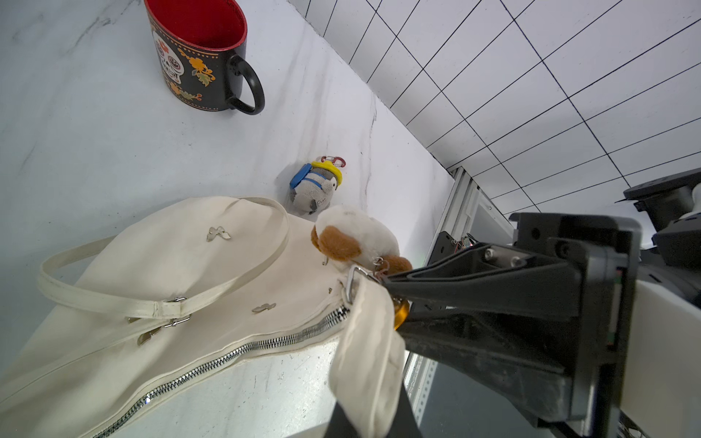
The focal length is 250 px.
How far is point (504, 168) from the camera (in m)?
0.59
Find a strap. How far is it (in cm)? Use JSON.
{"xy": [152, 311], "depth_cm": 25.0}
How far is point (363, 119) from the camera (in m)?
0.52
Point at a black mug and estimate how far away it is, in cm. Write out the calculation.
Location: (198, 29)
Opposite edges: (162, 66), (245, 46)
Apparent size = √((245 − 162)² + (66 − 46)²) = 85 px
Actual size ≈ 10.6 cm
Distance from the camera = focal length × actual size / apparent size = 250 × 10.6 / 85 = 31.2 cm
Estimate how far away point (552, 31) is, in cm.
39.2
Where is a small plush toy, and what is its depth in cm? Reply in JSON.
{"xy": [315, 183], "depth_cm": 36.5}
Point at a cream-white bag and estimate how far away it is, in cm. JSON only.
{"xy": [220, 250], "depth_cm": 31.7}
